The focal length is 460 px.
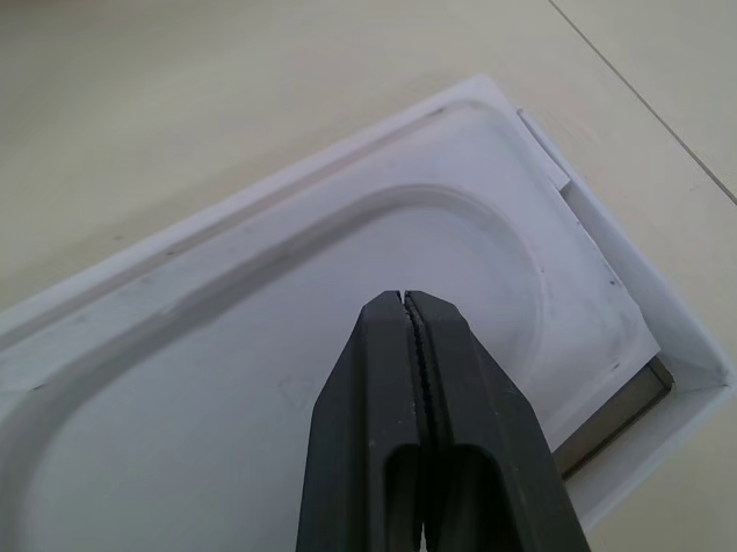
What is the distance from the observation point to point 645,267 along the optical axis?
0.124 meters

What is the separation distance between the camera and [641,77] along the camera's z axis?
19.2cm

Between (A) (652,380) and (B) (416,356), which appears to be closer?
(B) (416,356)

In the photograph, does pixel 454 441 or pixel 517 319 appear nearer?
pixel 454 441

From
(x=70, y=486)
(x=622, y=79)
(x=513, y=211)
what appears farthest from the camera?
(x=622, y=79)

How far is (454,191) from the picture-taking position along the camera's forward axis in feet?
0.384

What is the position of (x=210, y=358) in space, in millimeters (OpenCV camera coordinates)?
(-32, 17, 94)

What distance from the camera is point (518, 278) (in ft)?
0.358

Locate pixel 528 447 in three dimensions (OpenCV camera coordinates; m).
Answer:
(0.021, 0.022, 0.059)

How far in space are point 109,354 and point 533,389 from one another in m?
0.090

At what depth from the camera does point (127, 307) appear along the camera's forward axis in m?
0.093

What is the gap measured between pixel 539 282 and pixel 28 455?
11.1cm

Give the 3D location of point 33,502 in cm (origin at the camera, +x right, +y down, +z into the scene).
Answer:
(-6.1, 4.1, 8.2)

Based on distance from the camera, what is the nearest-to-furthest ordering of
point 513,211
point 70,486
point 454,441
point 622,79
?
point 454,441 → point 70,486 → point 513,211 → point 622,79

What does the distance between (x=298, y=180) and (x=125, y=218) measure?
1.83 inches

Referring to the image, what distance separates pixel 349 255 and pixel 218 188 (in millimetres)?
43

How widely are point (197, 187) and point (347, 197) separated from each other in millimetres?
43

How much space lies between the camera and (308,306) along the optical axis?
0.102 m

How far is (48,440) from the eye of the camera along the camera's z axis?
8.4 centimetres

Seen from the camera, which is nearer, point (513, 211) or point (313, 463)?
point (313, 463)

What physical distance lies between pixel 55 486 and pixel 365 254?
0.077m

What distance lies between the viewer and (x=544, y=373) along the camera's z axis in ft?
0.338

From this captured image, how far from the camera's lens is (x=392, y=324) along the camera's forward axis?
0.076 meters
